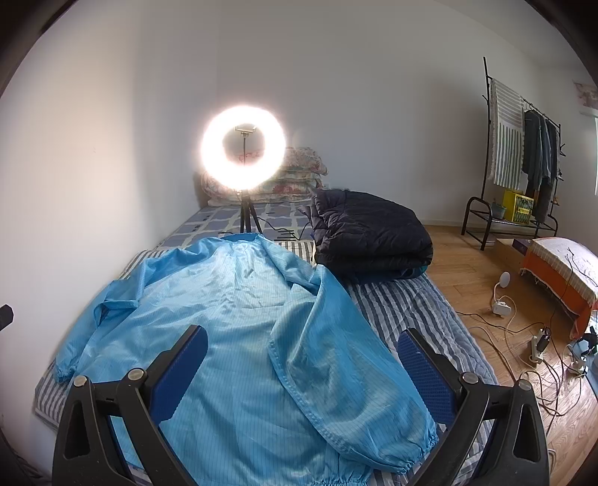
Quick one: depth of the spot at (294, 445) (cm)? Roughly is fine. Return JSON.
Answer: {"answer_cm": 23}
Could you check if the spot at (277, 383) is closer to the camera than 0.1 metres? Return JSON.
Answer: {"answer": false}
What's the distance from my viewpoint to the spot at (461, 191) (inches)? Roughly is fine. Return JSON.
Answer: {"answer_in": 69}
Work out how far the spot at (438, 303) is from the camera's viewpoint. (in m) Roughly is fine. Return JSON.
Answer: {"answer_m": 0.47}
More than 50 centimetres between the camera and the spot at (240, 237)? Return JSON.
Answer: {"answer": true}
